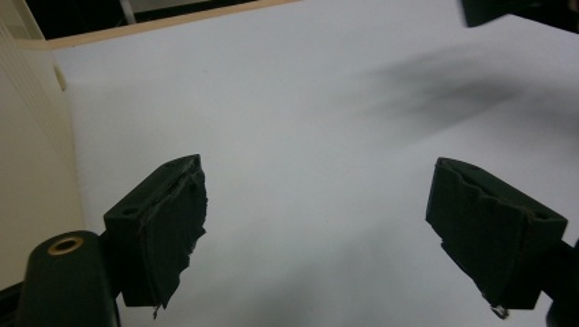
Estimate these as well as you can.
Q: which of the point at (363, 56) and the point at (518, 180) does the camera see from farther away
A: point at (363, 56)
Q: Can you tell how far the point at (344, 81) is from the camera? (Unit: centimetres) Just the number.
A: 32.5
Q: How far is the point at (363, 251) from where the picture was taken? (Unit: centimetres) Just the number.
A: 18.3
